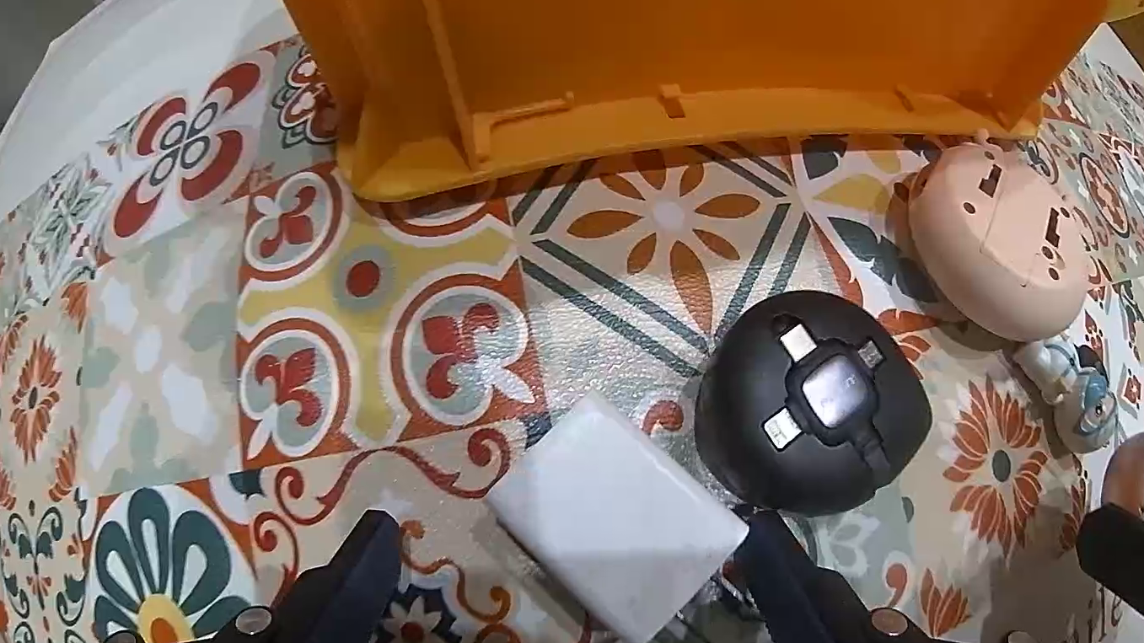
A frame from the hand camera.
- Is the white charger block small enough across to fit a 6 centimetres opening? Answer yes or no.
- Yes.
